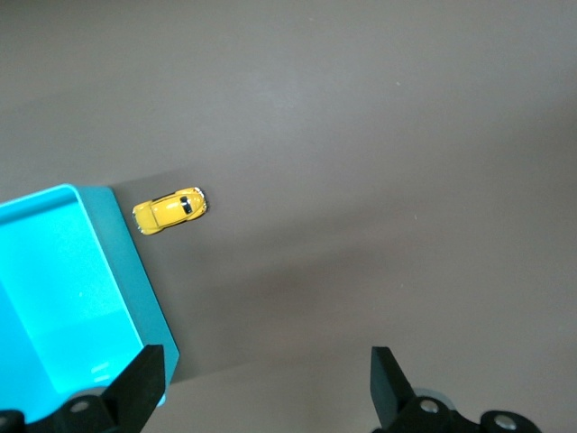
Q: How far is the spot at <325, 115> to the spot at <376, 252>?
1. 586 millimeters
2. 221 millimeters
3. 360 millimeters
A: 2
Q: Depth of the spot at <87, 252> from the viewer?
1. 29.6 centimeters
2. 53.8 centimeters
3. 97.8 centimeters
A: 2
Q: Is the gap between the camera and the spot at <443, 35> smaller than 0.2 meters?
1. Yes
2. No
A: 2
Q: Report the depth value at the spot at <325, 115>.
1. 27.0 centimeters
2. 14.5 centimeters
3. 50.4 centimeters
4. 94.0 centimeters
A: 3
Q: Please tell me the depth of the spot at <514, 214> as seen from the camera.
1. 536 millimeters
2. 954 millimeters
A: 1
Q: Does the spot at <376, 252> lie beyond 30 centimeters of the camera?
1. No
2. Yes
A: 2
